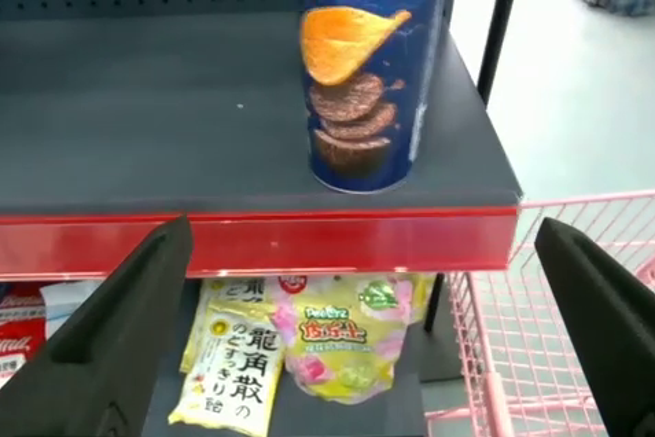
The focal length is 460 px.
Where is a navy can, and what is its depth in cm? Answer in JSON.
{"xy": [367, 40], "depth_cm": 20.4}
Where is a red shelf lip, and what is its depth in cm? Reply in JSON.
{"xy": [414, 239], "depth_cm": 27.3}
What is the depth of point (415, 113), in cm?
24.1
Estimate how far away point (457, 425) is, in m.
1.057
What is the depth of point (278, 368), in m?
0.634
